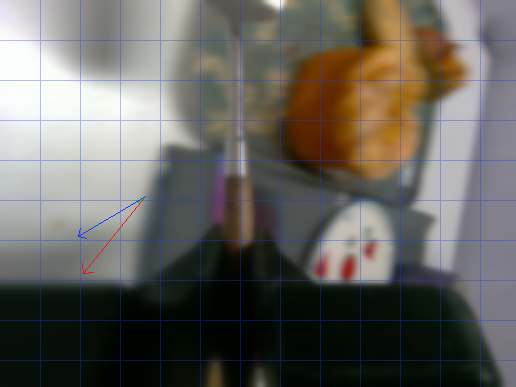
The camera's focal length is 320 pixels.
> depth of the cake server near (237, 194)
About 4.6 inches.
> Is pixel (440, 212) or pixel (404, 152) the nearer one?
The closer one is pixel (404, 152).
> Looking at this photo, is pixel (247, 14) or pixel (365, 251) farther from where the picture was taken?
I think pixel (365, 251).
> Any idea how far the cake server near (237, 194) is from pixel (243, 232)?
Approximately 0.6 inches.
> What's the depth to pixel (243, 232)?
4.6 inches from the camera.
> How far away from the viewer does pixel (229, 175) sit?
Its depth is about 4.7 inches.
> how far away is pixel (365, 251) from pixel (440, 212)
About 12.8 inches.
